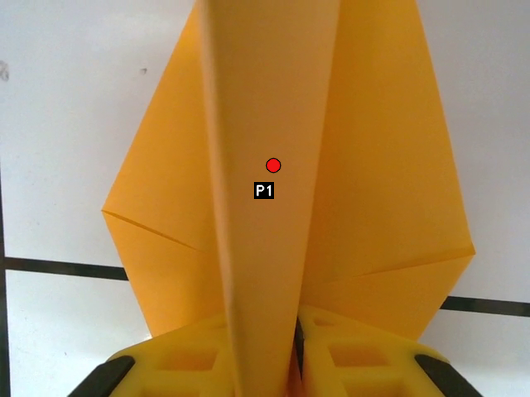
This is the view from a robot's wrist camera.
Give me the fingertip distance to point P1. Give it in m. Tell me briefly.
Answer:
roughly 0.054 metres
